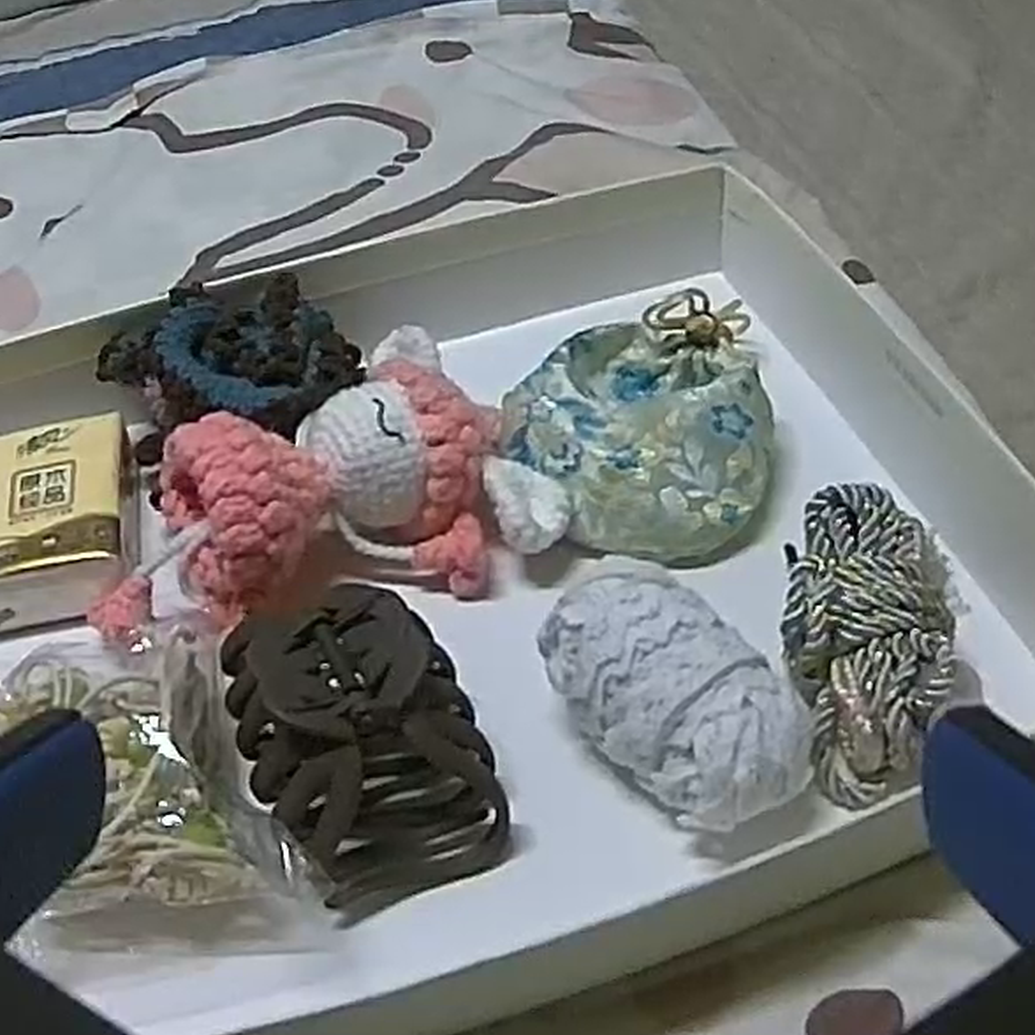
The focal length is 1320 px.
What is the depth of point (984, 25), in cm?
72.4
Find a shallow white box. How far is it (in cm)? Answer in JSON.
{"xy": [599, 250], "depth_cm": 50.3}
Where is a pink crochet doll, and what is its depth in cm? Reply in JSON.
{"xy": [393, 465], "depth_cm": 38.9}
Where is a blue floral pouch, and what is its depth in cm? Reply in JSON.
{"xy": [648, 418], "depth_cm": 41.8}
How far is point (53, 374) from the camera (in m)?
0.444
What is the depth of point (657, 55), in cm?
65.6
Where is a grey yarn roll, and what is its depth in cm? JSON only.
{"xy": [676, 703], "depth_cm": 32.0}
